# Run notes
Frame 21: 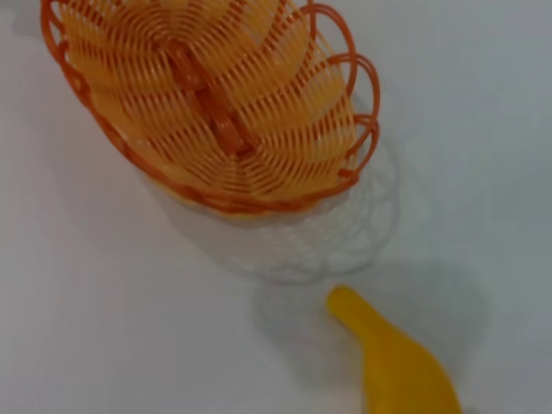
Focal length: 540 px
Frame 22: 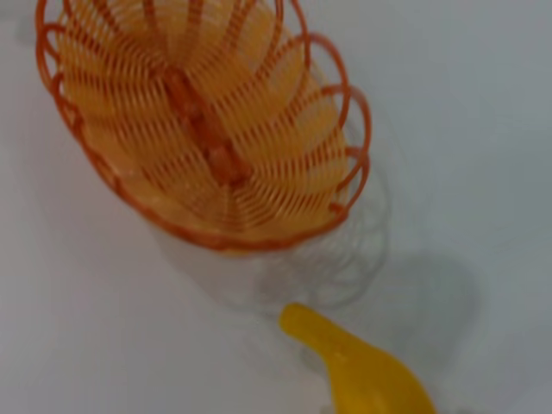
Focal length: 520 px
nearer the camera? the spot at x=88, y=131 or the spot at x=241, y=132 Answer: The spot at x=88, y=131.
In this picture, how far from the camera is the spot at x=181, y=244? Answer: 9.7 in.
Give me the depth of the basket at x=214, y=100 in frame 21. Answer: 10.8 in.
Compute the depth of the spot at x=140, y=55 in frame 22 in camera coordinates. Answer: 11.0 in.
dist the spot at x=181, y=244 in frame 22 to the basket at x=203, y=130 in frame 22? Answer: 2.4 in.
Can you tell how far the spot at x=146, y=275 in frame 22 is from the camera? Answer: 9.4 in.
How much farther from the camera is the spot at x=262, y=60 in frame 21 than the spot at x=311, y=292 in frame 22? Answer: 1.5 in.
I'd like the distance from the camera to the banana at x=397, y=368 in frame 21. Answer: 7.8 in.
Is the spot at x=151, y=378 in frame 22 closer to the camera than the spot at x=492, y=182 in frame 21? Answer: Yes.
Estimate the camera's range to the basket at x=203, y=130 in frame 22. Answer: 10.6 in.
